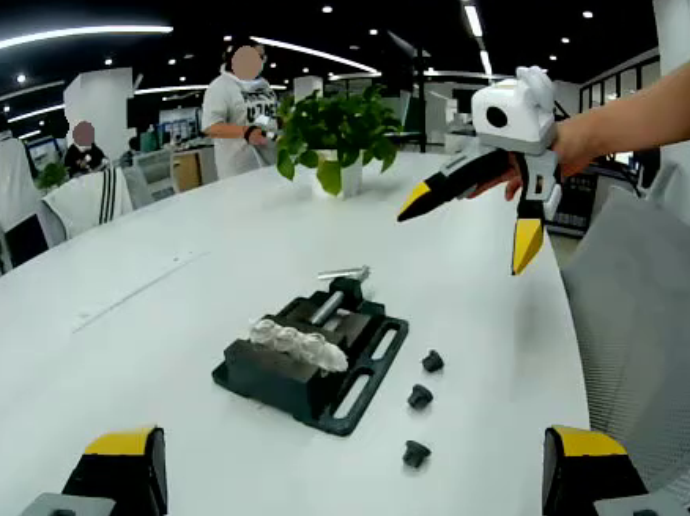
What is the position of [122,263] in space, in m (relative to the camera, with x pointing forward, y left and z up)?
(0.557, 0.444, -0.001)

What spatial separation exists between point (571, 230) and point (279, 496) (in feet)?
10.768

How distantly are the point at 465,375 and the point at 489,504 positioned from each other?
0.423 ft

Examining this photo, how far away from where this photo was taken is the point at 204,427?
0.742 ft

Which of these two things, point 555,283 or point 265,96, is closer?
point 555,283

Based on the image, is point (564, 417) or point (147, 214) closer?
point (564, 417)

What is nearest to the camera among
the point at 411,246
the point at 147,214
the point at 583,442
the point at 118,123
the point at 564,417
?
the point at 583,442

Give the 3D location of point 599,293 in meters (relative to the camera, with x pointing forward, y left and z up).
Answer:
(0.324, -0.315, -0.036)

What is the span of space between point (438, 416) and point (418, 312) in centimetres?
15.2

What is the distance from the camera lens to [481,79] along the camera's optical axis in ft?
17.176

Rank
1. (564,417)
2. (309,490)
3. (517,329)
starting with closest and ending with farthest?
(309,490) → (564,417) → (517,329)

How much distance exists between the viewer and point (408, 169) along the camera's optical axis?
131.1 cm

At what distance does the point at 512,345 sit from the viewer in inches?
11.95

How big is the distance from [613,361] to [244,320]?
40.7 centimetres

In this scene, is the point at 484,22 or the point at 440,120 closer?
the point at 484,22

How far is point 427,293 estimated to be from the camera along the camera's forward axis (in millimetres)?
410

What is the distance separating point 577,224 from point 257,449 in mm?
3265

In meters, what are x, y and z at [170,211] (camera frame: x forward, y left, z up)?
(0.917, 0.531, 0.152)

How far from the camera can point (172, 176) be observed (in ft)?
9.943

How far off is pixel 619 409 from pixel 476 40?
6.333 meters

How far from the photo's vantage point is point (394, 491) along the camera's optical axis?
0.572ft

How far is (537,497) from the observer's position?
15.0 cm

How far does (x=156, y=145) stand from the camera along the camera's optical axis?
3341mm
